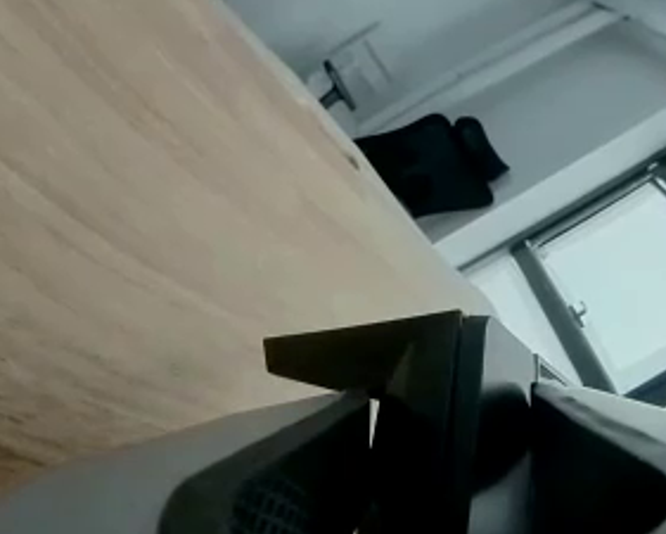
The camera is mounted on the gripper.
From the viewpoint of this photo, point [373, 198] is 46.3 cm away.
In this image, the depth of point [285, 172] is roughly 28.9 cm.
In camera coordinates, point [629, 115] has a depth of 114.0 cm.
